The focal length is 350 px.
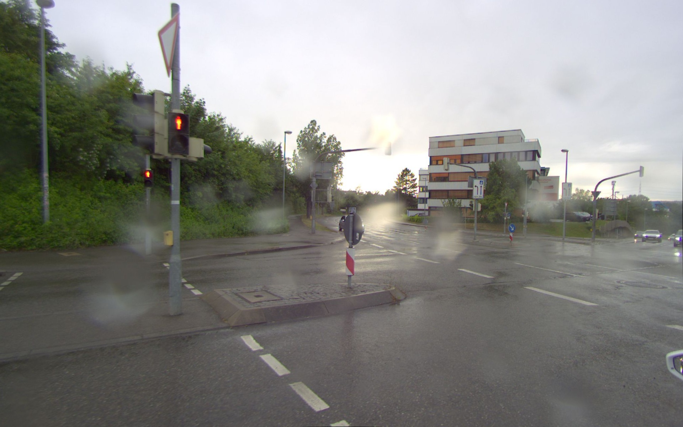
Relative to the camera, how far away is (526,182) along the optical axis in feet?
177

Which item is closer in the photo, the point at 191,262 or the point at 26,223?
the point at 191,262

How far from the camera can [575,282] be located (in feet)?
29.0

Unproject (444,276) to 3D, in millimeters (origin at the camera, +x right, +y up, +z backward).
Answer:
(2623, -1523, -9184)

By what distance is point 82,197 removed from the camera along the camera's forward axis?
14952 mm

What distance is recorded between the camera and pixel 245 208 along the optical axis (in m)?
27.1

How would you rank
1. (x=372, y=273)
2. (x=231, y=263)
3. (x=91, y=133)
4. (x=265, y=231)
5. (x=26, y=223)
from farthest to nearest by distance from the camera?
1. (x=265, y=231)
2. (x=91, y=133)
3. (x=26, y=223)
4. (x=231, y=263)
5. (x=372, y=273)

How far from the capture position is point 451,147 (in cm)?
6653

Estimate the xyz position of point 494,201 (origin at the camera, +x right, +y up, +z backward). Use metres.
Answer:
(22.31, 2.04, -52.09)

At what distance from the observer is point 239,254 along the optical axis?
12.8 meters

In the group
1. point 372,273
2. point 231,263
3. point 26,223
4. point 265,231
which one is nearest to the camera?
point 372,273

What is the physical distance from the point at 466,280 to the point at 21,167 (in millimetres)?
17142

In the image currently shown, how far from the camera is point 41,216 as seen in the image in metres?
12.2

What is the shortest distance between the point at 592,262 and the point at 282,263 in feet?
42.5

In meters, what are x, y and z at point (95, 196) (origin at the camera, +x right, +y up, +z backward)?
(-10.92, 0.83, -15.40)

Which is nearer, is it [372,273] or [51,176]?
[372,273]

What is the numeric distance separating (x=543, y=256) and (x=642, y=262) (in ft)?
11.6

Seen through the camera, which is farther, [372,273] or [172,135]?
[372,273]

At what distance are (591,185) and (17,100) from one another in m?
41.4

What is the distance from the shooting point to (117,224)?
46.4 feet

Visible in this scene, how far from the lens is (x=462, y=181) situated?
6571 cm

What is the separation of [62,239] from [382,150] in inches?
805

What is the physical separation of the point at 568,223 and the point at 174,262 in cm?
5920
